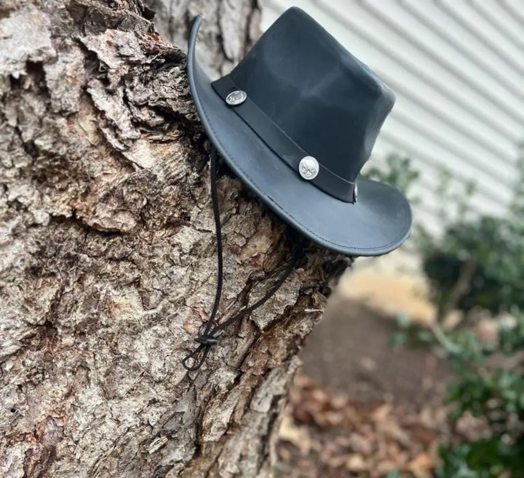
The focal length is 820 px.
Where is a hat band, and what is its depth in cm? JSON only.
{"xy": [283, 142], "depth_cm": 90.5}
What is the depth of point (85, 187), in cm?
87.6
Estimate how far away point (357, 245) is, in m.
0.902
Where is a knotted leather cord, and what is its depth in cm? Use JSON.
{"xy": [210, 325], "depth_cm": 92.5}
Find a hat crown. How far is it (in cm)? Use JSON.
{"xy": [315, 92], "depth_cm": 90.3}
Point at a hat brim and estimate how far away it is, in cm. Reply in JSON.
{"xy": [293, 191], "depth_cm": 88.8}
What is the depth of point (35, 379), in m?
0.916
